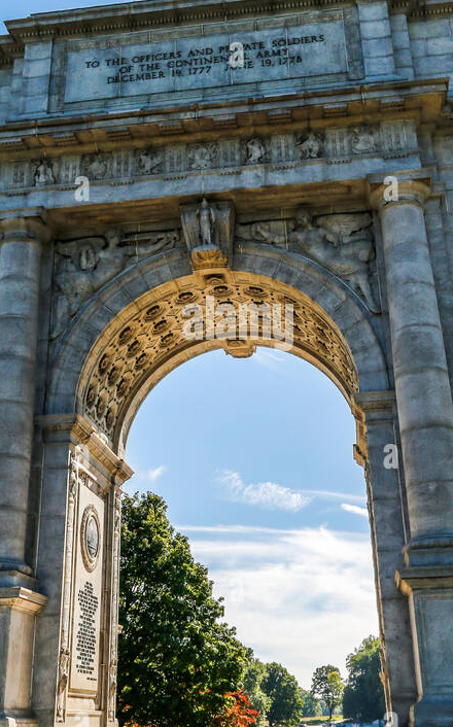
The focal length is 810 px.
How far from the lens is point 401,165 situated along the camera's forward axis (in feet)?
60.0

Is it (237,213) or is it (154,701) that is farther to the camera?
(154,701)

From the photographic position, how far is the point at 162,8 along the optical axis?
21289 millimetres

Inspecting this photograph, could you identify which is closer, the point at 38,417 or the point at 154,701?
the point at 38,417

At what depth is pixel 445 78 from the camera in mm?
18246

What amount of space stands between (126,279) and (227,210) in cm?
292

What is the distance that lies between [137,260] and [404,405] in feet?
25.0

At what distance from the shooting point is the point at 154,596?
39632mm

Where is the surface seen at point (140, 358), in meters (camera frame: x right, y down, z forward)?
(-2.35, -0.14, 22.21)

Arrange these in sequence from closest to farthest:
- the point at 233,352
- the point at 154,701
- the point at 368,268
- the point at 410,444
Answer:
1. the point at 410,444
2. the point at 368,268
3. the point at 233,352
4. the point at 154,701

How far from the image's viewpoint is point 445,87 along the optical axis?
18338 millimetres

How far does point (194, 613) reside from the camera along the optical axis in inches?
1577

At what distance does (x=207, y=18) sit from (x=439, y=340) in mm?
11066

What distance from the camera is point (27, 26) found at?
71.1ft

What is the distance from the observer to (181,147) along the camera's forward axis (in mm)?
19584

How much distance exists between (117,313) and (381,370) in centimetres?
636

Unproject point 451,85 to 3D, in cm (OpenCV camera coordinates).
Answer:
(560, -691, 2013)

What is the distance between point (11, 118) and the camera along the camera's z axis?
20.7 metres

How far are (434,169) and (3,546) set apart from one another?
502 inches

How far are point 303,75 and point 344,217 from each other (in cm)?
391

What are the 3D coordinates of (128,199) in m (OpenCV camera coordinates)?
(-2.32, -3.89, 19.21)

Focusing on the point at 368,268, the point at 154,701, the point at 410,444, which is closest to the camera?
the point at 410,444
